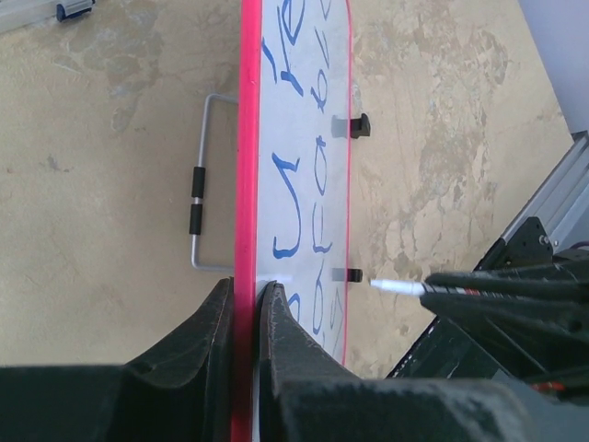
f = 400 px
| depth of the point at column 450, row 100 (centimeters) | 50.7 |
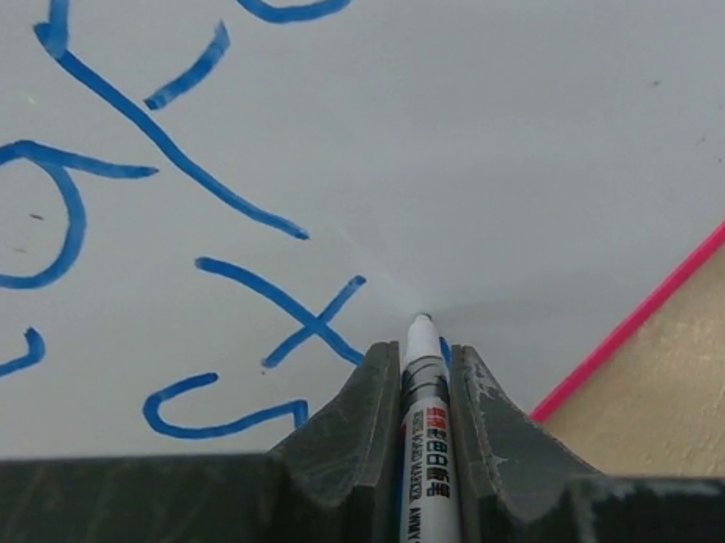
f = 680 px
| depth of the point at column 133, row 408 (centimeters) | 17.1 |
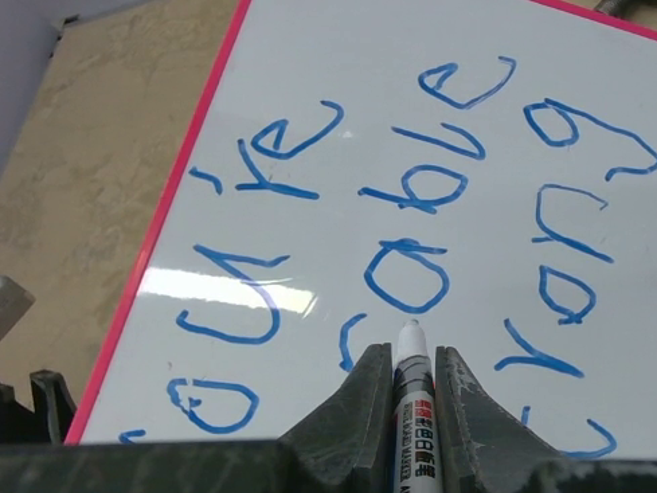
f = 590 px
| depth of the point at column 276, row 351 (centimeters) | 27.9 |
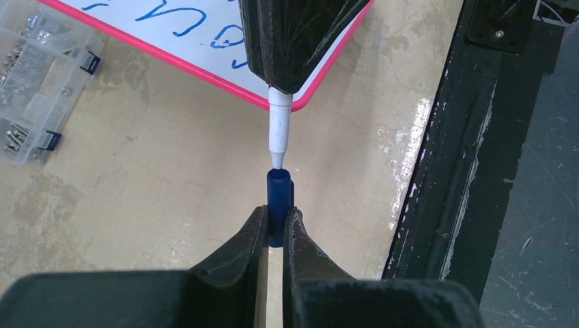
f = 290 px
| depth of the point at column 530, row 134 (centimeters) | 35.5 |
